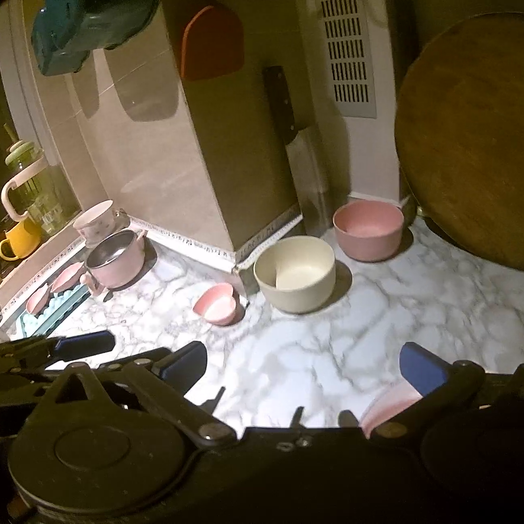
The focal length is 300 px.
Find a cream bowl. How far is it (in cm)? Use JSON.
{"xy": [294, 278], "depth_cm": 47.6}
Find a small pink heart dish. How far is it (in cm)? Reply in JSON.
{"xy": [216, 303], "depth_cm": 45.8}
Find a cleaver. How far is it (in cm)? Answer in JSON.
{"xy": [298, 149], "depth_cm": 44.0}
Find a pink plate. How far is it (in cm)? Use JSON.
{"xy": [387, 407], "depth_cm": 26.4}
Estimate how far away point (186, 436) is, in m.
0.06
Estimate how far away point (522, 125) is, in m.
0.27
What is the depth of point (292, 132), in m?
0.41
